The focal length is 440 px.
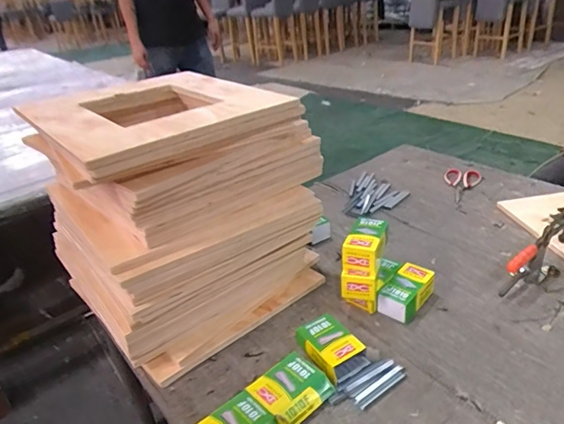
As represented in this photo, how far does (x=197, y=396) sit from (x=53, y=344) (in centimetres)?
116.2

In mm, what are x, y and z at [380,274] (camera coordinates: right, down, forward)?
(202, 129, 910)

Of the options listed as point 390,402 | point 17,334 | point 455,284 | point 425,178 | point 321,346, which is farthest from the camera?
point 17,334

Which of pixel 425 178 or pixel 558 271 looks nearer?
pixel 558 271

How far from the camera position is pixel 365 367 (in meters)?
0.76

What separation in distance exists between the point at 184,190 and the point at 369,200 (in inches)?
27.24

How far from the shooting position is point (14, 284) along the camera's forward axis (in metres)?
1.99

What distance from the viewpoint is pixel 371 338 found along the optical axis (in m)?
0.82

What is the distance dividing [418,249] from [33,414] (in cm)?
125.8

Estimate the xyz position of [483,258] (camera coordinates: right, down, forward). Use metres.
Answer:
(0.460, 0.105, 1.013)

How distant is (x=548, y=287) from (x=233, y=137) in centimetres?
70.2

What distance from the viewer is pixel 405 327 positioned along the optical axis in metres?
0.84

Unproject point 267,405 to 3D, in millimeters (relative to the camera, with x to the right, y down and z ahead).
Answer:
(-22, 300, 689)

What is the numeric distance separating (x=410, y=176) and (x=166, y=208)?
907 millimetres

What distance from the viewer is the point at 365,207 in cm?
123.7

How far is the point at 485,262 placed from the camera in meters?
1.00

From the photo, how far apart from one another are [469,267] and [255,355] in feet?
1.71

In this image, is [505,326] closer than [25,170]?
Yes

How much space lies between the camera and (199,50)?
7.621 feet

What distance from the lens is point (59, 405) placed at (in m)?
1.40

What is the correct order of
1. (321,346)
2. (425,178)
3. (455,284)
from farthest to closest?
1. (425,178)
2. (455,284)
3. (321,346)

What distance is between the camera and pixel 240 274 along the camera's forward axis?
0.84 meters

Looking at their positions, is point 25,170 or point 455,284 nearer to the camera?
point 455,284
